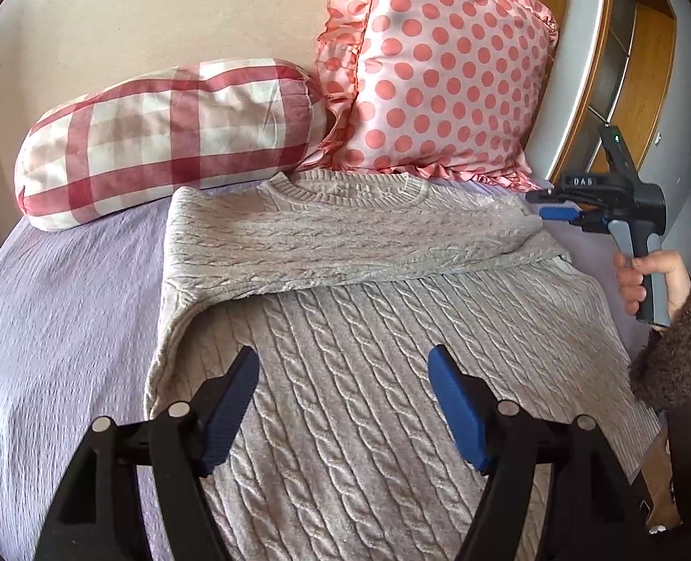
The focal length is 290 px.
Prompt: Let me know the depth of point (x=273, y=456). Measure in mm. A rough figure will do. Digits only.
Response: 140

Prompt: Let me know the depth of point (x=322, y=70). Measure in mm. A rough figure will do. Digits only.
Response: 322

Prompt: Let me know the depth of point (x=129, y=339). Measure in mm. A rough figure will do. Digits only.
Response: 171

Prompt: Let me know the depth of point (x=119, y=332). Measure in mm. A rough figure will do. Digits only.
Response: 172

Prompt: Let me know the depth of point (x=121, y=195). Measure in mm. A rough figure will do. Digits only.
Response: 246

